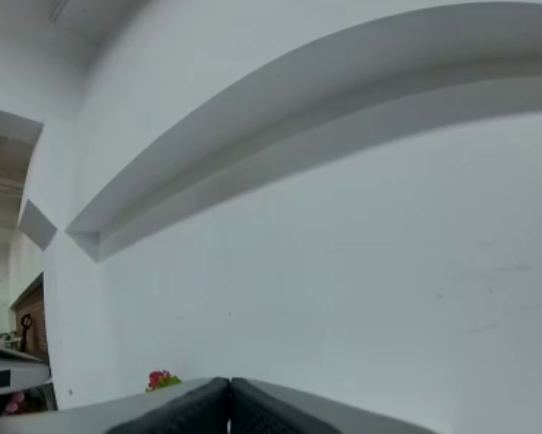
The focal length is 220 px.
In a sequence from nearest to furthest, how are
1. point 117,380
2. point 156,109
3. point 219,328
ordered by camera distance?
point 219,328 → point 156,109 → point 117,380

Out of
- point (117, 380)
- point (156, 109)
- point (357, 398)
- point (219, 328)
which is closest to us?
point (357, 398)

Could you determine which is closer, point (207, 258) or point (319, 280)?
point (319, 280)

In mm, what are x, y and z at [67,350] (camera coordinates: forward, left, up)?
(557, 839, -519)

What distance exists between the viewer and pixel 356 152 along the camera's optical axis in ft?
1.530

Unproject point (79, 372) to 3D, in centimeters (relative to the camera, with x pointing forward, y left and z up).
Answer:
(55.3, 80.2, -62.5)

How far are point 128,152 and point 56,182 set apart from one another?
661 millimetres

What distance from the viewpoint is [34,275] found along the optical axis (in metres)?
1.155

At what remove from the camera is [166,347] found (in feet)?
1.776

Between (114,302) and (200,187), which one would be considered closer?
(200,187)

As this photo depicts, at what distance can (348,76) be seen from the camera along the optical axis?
461 mm

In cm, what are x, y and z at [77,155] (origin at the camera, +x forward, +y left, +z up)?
(82.2, 89.1, 35.0)

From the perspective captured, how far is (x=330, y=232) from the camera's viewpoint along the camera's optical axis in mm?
446

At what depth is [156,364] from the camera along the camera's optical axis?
21.30 inches

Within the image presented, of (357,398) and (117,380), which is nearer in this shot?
(357,398)

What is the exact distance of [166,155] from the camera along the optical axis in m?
0.569

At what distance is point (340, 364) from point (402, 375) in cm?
12.0

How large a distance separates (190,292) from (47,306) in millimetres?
934

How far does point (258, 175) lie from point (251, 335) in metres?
0.385

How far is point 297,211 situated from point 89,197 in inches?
28.43

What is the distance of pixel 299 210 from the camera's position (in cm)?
48.5

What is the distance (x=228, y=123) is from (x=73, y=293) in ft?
3.092

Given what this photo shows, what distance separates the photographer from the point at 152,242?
2.207 feet
